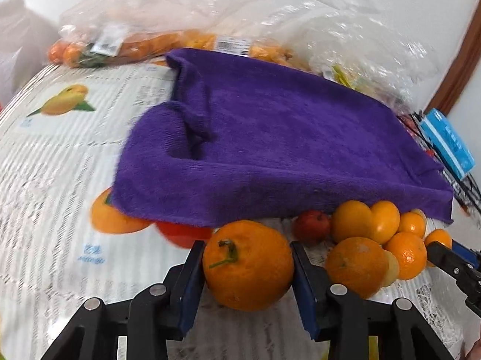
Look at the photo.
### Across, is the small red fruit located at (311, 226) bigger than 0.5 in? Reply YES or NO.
YES

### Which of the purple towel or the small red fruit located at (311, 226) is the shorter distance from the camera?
small red fruit

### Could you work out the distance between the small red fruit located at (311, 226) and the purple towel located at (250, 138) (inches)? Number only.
3.9

